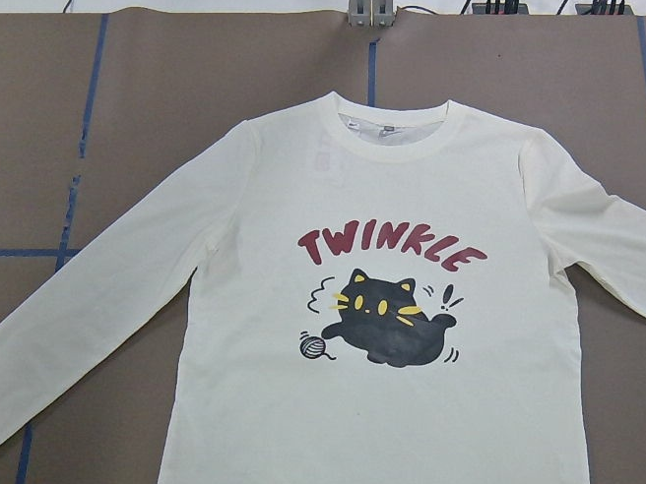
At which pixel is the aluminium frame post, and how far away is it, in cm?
(370, 4), 98.9 cm
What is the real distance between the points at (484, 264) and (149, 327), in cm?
43.2
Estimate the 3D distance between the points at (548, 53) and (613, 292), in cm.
39.7
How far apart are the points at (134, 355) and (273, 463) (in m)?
0.22
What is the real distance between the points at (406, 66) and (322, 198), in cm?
25.6
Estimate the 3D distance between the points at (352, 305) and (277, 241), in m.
0.14
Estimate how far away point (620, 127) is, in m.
0.98
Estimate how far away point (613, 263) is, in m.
0.90
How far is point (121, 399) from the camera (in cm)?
82.4
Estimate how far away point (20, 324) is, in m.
0.85
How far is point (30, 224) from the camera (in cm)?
90.8
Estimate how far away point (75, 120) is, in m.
0.97
